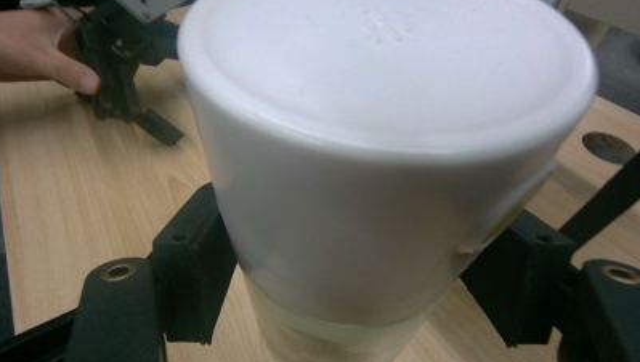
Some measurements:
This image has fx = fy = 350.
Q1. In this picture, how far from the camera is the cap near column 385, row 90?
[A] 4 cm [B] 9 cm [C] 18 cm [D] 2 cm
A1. A

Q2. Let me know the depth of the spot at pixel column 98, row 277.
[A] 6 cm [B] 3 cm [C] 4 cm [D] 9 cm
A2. A

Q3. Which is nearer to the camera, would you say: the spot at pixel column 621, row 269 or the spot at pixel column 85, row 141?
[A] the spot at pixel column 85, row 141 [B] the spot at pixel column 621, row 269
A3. B

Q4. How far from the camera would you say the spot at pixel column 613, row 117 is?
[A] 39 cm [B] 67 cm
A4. A

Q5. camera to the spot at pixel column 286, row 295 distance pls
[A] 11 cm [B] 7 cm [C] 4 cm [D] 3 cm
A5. B

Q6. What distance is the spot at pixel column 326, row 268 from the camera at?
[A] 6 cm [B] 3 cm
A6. A

